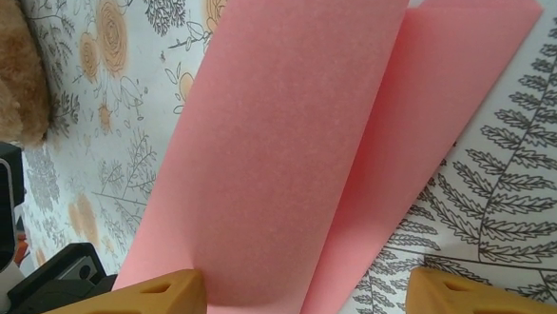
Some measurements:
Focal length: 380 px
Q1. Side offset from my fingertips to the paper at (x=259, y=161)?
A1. Around 0.011 meters left.

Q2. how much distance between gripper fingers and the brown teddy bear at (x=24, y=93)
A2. Something like 0.280 meters.

